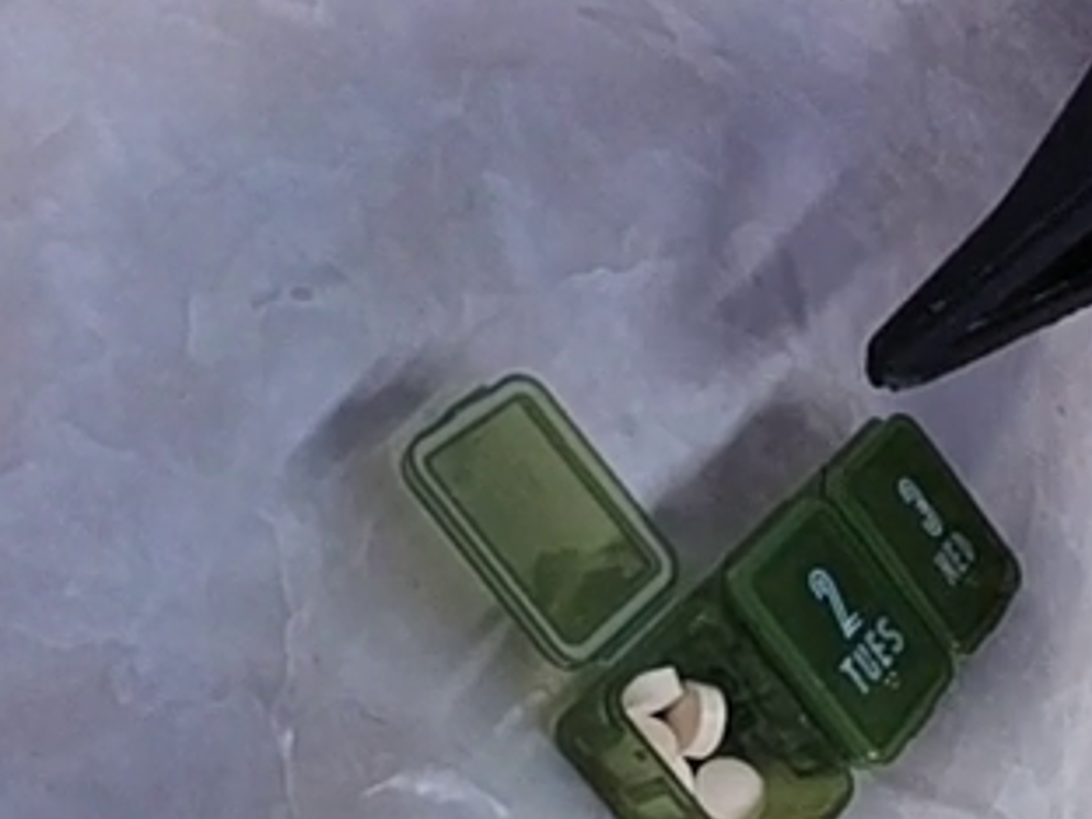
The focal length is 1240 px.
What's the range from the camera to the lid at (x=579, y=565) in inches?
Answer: 7.1 in
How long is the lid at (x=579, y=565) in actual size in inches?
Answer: 1.6 in
